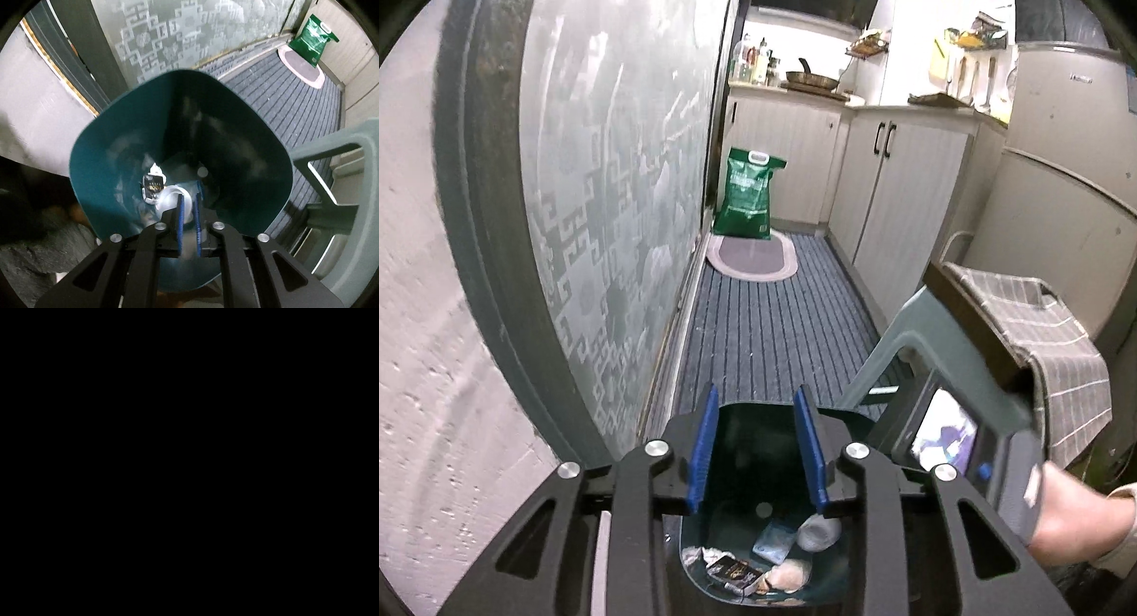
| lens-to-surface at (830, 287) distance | 44.9 inches. |
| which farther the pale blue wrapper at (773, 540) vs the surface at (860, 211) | The surface at (860, 211). |
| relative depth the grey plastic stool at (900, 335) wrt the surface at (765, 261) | -34.7 inches. |
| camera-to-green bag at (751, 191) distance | 51.5 inches. |
